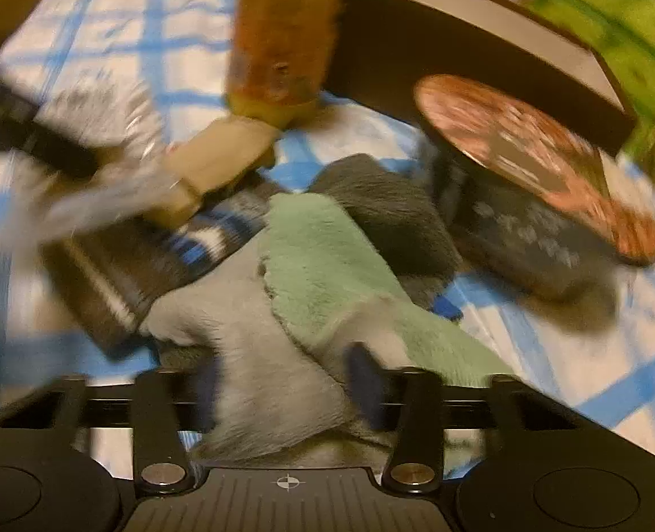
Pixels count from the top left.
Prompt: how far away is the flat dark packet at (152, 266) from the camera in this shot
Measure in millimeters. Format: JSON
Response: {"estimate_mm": 207}

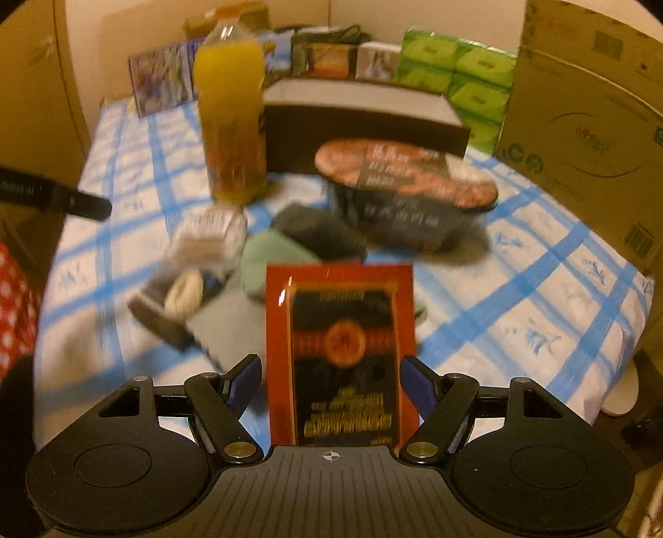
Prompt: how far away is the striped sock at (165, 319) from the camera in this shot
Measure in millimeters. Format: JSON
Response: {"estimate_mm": 251}

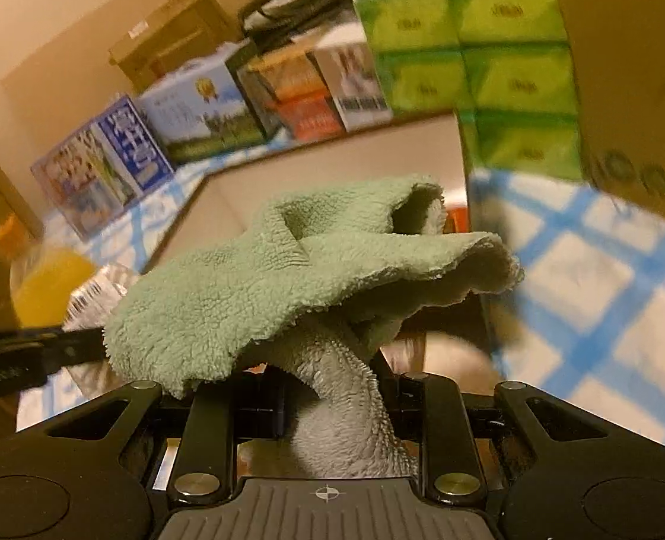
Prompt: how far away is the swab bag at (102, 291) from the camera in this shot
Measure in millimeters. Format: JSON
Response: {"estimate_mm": 230}

